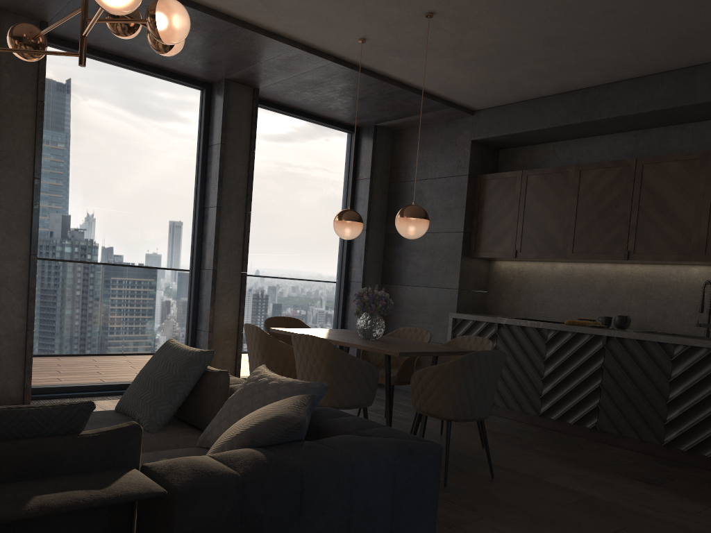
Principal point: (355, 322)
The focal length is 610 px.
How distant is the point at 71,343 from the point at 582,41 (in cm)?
480

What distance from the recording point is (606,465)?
4449mm

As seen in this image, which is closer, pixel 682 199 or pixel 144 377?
pixel 144 377

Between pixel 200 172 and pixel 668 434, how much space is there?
474cm

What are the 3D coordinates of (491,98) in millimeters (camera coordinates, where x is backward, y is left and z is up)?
(-5924, -1311, 2163)

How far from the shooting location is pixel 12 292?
480 cm

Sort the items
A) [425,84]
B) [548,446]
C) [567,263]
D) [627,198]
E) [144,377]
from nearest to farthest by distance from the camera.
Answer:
[144,377]
[548,446]
[627,198]
[425,84]
[567,263]

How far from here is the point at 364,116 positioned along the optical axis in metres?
6.69

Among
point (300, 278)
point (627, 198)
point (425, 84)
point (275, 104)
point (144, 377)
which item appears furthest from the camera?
point (300, 278)

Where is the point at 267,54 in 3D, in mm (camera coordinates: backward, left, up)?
(-5074, 727, 2220)

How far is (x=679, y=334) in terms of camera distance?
5246 mm

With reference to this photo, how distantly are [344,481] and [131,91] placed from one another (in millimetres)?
4768

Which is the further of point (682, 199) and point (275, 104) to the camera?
point (275, 104)

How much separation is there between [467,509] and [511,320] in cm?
285

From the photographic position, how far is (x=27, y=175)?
479cm

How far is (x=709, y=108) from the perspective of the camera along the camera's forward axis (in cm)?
481

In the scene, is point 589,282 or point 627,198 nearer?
point 627,198

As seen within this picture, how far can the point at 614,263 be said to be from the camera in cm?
569

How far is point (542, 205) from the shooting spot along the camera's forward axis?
5883mm

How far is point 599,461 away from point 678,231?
6.47 ft

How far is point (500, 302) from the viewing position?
6.65 meters

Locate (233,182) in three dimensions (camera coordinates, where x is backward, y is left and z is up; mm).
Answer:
(-5960, 1184, 1360)

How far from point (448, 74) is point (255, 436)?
430 centimetres
